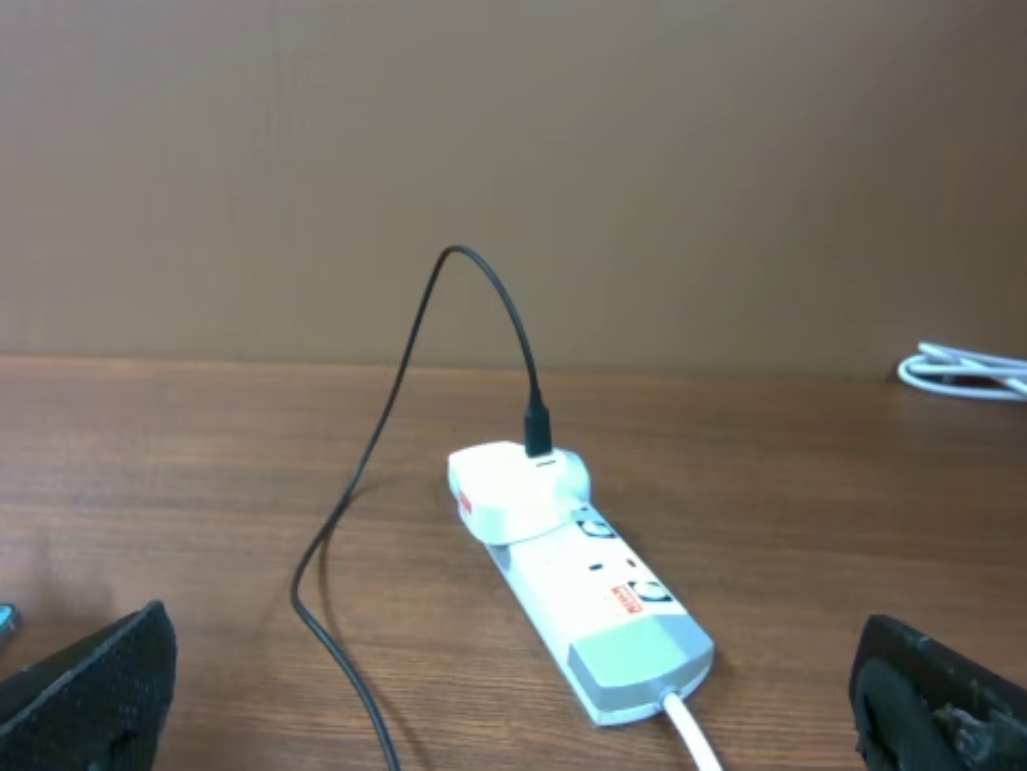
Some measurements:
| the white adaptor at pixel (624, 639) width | 0.063 m |
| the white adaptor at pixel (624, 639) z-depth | 0.315 m |
